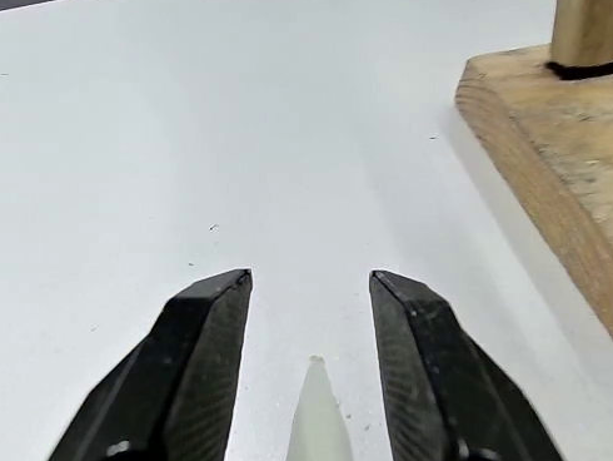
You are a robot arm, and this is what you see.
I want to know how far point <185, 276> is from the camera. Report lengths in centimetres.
around 16.0 cm
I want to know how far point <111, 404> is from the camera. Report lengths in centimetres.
around 5.7 cm
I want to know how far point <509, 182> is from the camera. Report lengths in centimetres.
around 17.2 cm
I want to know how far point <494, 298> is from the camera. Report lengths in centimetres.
around 13.8 cm
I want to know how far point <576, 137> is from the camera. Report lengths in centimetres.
around 15.4 cm
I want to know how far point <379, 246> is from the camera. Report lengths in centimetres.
around 16.0 cm
